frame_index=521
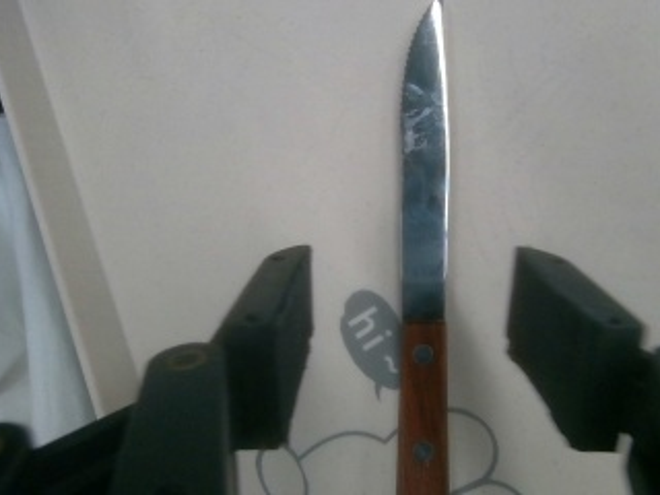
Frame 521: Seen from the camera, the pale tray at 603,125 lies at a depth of 13.7 cm.
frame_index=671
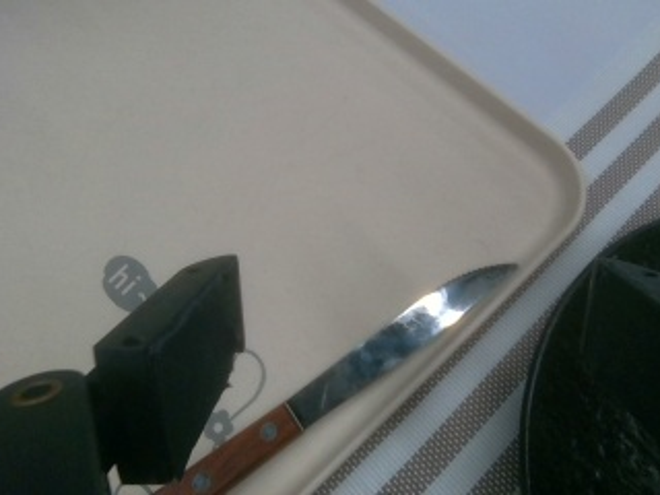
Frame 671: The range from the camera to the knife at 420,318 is 17.8 cm.
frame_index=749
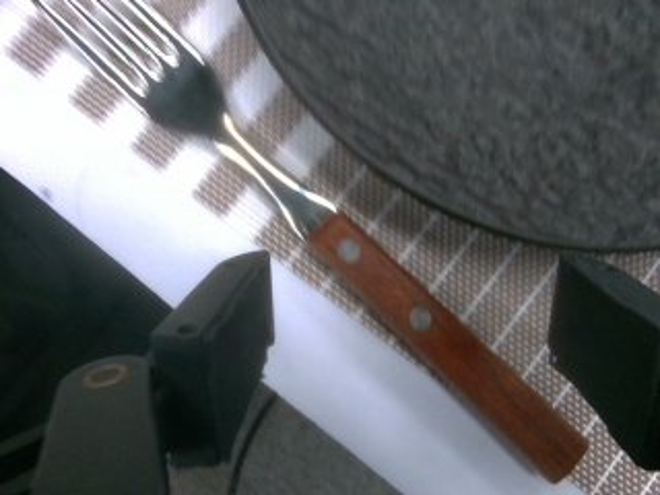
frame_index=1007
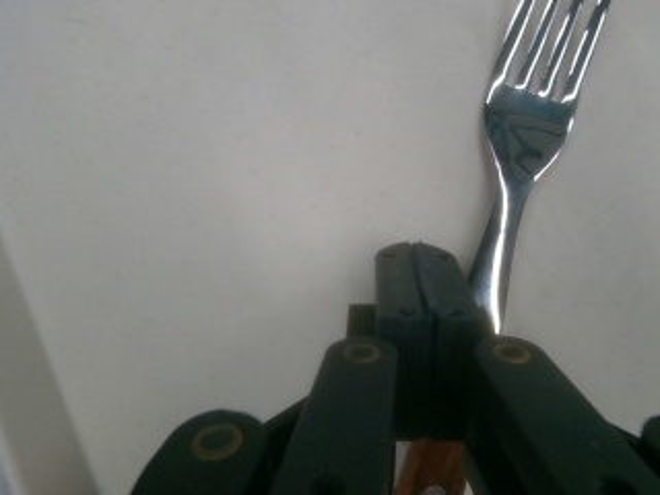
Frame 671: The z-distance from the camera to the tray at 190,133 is 22.6 cm.
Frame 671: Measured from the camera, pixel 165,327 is 7.2 cm away.
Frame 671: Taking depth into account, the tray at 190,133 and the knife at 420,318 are 14.2 cm apart.
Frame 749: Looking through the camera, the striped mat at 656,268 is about 12.8 cm away.
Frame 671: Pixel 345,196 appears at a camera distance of 20.6 cm.
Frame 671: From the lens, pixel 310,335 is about 18.3 cm away.
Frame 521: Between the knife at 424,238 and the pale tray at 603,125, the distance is 7.0 cm.
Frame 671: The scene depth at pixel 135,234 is 20.8 cm.
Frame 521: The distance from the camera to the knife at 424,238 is 13.7 cm.
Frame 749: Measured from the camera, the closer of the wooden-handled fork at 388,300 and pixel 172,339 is pixel 172,339.
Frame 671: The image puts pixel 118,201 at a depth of 21.5 cm.
